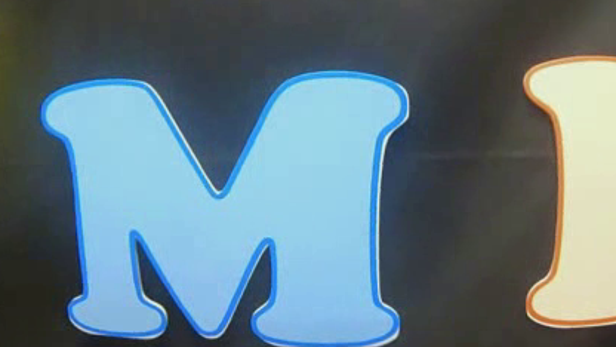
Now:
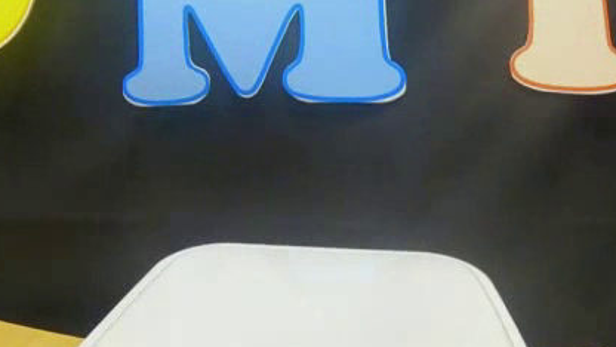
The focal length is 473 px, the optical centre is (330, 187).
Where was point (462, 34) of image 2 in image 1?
[473, 267]
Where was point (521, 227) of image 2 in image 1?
out of view
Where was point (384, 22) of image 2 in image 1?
[375, 259]
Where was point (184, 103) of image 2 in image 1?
[139, 337]
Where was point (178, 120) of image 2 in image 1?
out of view
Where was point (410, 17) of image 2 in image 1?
[410, 251]
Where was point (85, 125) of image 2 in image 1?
[34, 341]
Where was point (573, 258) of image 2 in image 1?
out of view
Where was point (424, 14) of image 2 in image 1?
[426, 245]
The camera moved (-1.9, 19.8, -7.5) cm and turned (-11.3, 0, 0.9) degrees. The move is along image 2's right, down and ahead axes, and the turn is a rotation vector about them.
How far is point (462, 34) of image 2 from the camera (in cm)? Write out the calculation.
Match in image 1: (473, 267)
Lens distortion: too large to triangulate
Depth by eye ≈ 50.5 cm
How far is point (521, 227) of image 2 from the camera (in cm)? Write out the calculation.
Match in image 1: out of view, so can't triangulate
Depth by eye ≈ 56.8 cm
